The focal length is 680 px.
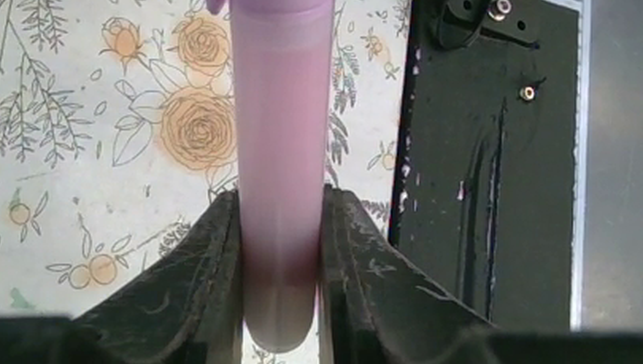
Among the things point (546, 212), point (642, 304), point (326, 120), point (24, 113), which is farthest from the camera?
point (642, 304)

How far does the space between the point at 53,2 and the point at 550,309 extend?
0.31 metres

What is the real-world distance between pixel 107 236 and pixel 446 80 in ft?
0.67

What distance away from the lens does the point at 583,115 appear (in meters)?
0.43

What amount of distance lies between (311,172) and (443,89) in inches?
11.52

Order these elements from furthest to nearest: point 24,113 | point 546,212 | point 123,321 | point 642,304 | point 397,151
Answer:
point 642,304 > point 546,212 > point 397,151 > point 24,113 > point 123,321

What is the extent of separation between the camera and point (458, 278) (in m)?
0.38

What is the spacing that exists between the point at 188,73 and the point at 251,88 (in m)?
0.24

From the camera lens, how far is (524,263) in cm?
39.6

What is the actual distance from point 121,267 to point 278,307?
0.628ft

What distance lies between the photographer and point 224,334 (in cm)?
7.6

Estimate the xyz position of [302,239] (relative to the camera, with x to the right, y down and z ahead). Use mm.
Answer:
(-3, 9, 117)

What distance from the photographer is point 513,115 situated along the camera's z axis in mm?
405

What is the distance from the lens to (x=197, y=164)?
0.32 metres

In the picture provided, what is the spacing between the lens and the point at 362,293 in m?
0.09

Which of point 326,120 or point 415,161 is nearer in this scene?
point 326,120

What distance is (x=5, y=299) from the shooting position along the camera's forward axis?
0.916 ft

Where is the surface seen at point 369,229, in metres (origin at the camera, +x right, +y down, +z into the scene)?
(0.008, 0.008, 0.117)

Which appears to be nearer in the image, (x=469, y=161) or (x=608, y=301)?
(x=469, y=161)

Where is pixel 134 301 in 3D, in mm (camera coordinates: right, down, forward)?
(-23, 15, 85)

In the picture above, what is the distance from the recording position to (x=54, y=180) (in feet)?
0.96

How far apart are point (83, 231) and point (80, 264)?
0.01 meters

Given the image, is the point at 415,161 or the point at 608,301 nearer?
the point at 415,161
